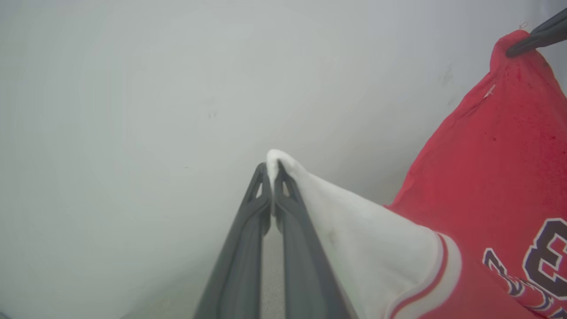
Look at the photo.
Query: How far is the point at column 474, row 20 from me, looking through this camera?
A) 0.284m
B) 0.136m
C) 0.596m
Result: C
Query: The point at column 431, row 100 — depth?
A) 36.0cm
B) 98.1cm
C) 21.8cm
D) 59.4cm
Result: D
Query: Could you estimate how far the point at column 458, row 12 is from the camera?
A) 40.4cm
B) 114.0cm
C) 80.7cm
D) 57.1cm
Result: D
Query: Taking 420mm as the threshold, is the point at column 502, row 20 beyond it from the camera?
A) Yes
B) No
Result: A
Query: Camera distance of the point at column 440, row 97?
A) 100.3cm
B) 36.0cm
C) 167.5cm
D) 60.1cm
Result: D
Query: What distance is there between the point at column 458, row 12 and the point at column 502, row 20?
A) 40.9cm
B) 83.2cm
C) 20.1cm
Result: C
